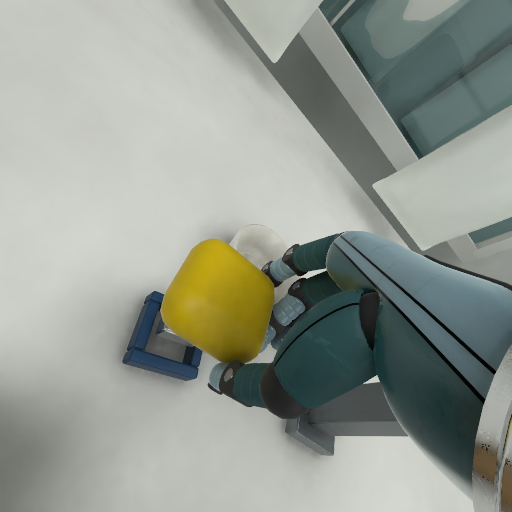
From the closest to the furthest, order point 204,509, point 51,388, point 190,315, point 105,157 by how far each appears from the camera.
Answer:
1. point 190,315
2. point 51,388
3. point 204,509
4. point 105,157

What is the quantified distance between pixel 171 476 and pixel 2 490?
84 millimetres

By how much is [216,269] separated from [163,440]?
12.9cm

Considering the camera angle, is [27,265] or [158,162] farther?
[158,162]

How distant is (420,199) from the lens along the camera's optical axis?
21.53 inches

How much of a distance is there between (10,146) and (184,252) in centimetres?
13.9

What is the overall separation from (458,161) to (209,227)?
1.531 ft

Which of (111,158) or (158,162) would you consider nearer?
(111,158)

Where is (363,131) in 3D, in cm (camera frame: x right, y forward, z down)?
(40.9, 105.8, -47.4)

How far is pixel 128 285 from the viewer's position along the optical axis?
0.204 m

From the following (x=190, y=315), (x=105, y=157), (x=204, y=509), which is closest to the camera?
(x=190, y=315)

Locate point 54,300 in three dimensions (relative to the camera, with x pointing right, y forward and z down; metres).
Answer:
(-0.123, 0.169, 0.027)

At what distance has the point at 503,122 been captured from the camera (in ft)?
1.451

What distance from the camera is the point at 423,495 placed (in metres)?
0.352

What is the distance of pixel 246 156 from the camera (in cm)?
39.3

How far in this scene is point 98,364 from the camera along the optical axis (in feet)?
0.562

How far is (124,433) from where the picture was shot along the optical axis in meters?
0.166

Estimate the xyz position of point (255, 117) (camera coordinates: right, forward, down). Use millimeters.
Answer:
(-1, 465, -231)

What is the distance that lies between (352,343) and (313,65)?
1.131 metres

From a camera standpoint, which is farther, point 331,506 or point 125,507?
point 331,506

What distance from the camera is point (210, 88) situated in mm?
402

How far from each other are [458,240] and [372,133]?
55.5 cm

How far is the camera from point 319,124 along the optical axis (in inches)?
42.58
